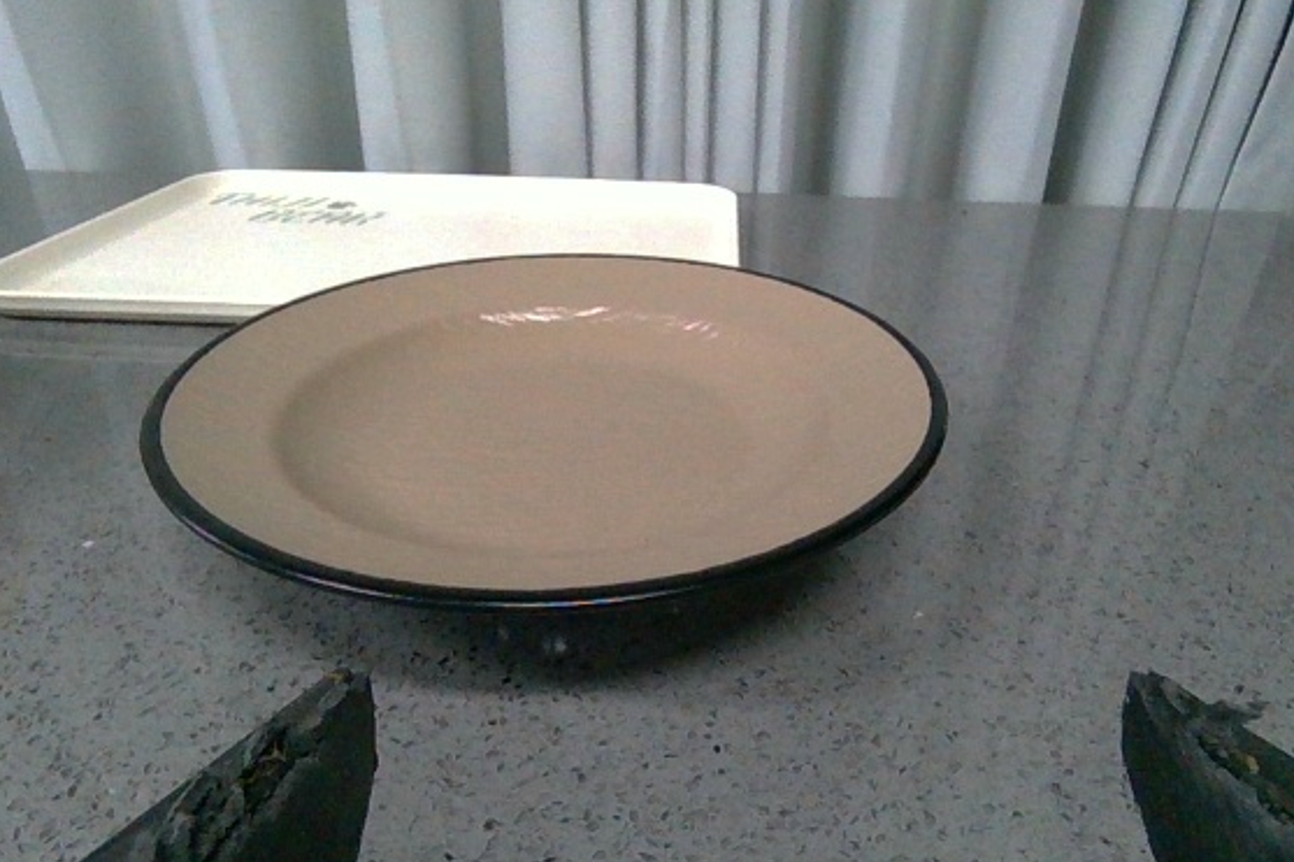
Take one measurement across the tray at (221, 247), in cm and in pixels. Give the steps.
Actual size ~ 38.7 cm
Edge pixels: (33, 245), (737, 245)
Size in the image = 737 - 33 = 704 px
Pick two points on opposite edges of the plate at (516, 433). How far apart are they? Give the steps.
Actual size ~ 20.8 cm
Edge pixels: (142, 432), (944, 432)
Size in the image = 944 - 142 = 802 px
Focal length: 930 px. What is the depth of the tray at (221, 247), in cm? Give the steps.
Distance = focal length * actual size / size in the image = 930 * 38.7 / 704 = 51.1 cm
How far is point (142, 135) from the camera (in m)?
0.730
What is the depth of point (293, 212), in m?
0.605
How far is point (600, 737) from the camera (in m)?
0.214
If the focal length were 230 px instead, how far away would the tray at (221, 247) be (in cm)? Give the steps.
Distance = focal length * actual size / size in the image = 230 * 38.7 / 704 = 12.6 cm
